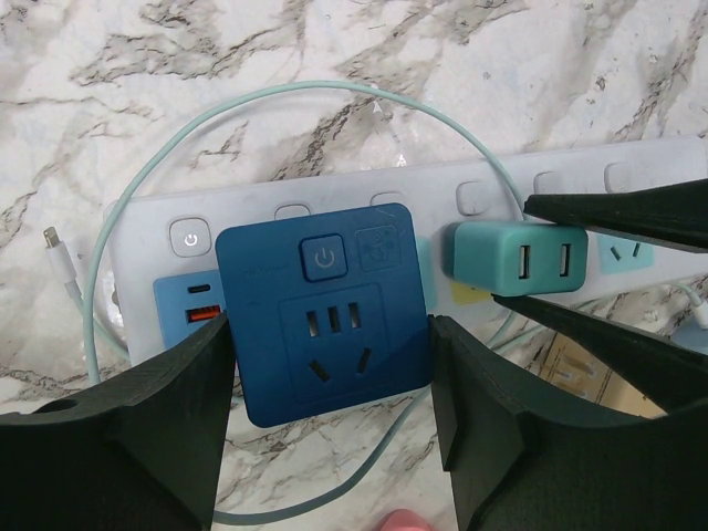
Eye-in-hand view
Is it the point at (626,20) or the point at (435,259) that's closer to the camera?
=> The point at (435,259) is closer.
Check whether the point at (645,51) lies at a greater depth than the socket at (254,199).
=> yes
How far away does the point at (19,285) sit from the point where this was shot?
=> Close to 7.3 inches.
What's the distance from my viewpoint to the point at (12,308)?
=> Roughly 7.3 inches.
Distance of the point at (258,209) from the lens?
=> Depth: 7.0 inches.
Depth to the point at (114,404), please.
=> 3.0 inches or so.
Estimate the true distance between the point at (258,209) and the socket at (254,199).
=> ~0.2 inches
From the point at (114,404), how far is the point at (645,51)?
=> Close to 12.7 inches.
